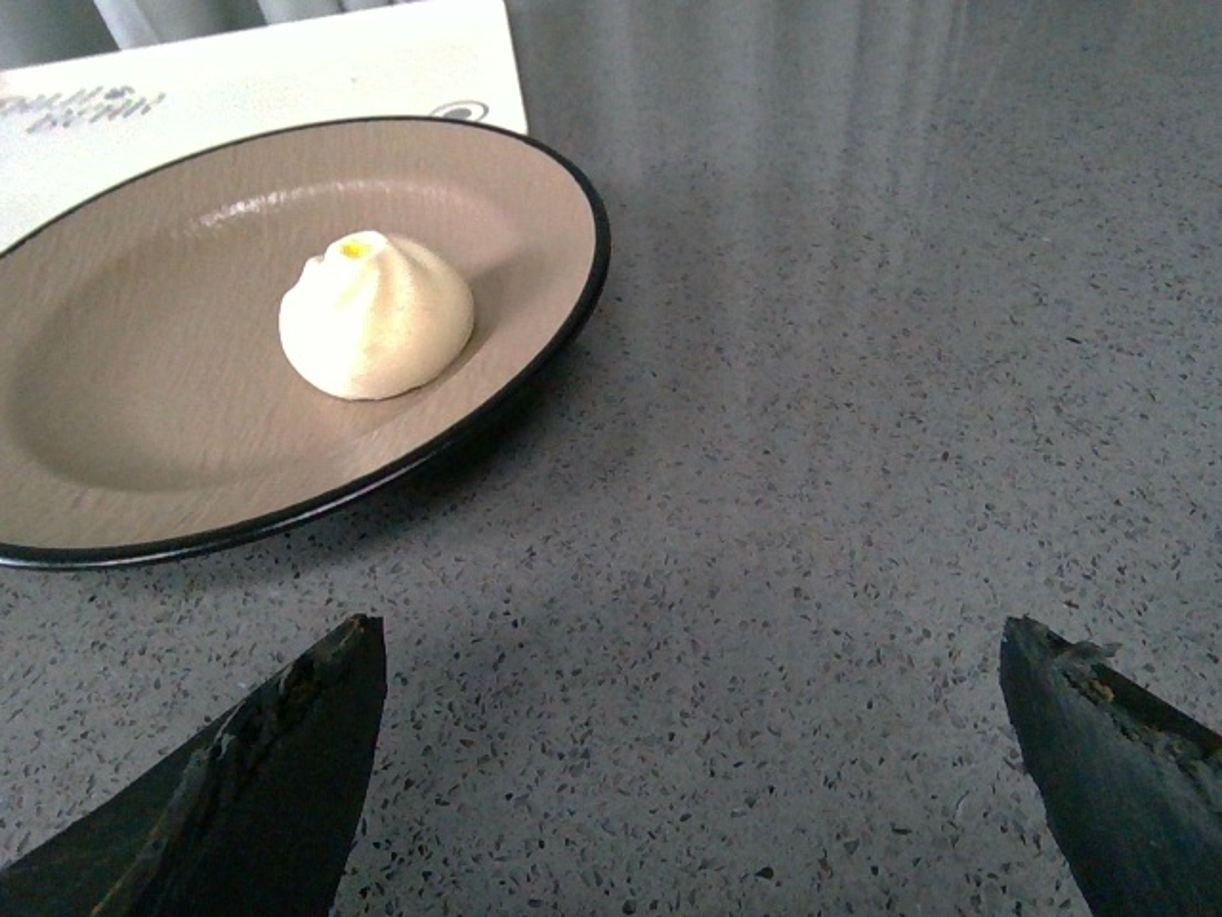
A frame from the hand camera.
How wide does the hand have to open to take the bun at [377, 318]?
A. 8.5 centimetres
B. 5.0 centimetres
B
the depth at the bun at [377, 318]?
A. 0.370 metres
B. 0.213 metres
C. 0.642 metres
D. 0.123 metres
B
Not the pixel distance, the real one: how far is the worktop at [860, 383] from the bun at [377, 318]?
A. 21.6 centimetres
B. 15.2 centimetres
B
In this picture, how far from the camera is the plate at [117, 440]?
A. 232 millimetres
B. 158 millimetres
A
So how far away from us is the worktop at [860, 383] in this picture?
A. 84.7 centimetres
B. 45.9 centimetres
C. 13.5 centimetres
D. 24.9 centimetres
D
